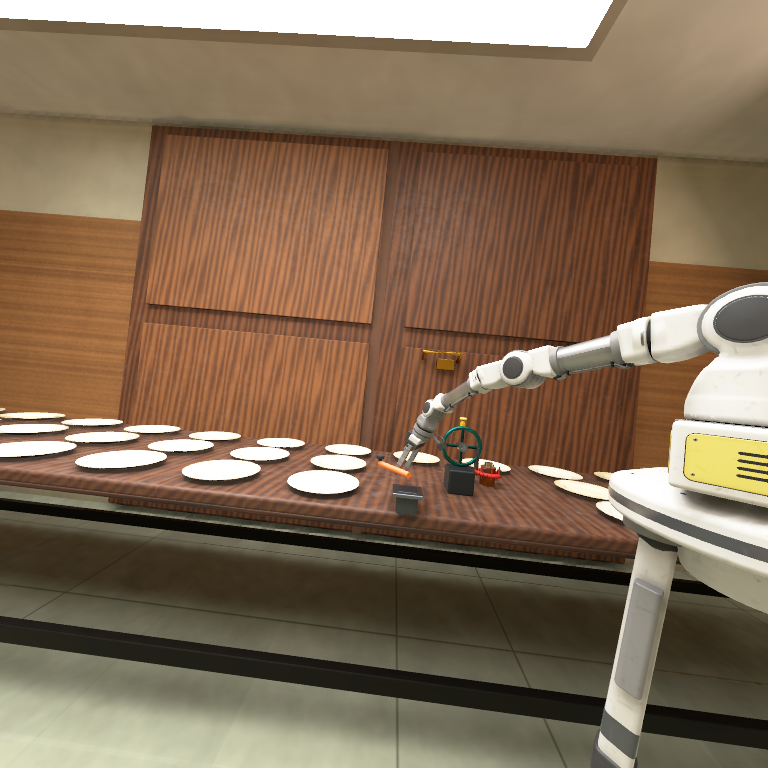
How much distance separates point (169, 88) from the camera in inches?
85.66

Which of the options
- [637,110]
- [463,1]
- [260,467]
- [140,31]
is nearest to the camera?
[260,467]

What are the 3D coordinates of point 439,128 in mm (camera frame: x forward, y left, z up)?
(2284, -431, 1985)

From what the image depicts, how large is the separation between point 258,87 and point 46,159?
2.05 metres

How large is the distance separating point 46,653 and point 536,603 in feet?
7.54

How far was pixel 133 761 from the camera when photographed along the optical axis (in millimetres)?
862

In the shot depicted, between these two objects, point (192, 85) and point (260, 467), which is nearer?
point (260, 467)

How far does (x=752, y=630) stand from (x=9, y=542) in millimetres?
4417

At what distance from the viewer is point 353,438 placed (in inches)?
88.02

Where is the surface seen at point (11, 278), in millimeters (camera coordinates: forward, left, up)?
(2452, 3108, 880)

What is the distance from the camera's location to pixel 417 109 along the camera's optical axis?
214.8 cm

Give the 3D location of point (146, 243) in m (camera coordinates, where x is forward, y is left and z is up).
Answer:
(2.365, 1.911, 1.131)

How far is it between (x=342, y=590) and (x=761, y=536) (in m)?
1.81

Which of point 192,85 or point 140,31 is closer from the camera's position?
point 140,31

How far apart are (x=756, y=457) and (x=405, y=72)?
8.698 ft

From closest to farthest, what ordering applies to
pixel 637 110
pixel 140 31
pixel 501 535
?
pixel 501 535 → pixel 140 31 → pixel 637 110

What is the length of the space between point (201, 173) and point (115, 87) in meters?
0.81

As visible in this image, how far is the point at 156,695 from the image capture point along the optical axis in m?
1.04

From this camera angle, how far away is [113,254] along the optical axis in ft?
7.95

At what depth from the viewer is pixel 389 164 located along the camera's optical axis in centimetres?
230.1

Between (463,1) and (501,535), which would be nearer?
(501,535)

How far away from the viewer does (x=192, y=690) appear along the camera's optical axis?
1069 mm

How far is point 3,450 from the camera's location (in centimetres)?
111.3
